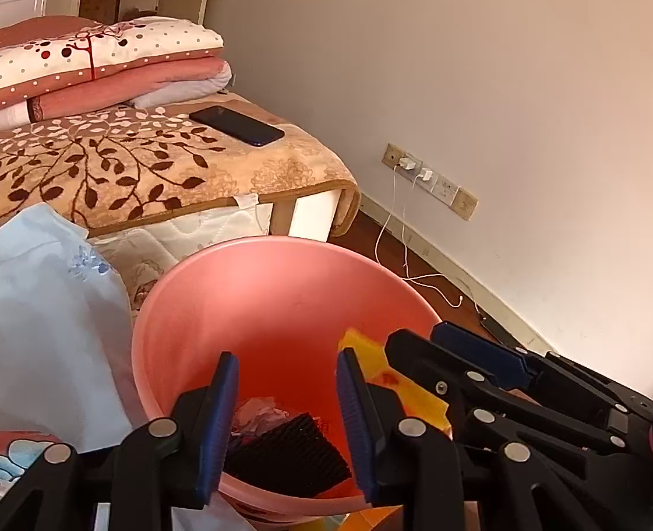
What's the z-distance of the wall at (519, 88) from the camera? about 93.8 centimetres
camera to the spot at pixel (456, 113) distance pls about 112.2 centimetres
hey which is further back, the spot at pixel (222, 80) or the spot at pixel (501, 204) the spot at pixel (501, 204)
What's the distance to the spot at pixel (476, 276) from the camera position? about 124.3 centimetres
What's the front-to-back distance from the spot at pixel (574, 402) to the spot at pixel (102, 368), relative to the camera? about 6.0 centimetres
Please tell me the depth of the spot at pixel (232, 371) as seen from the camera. about 10.7 centimetres
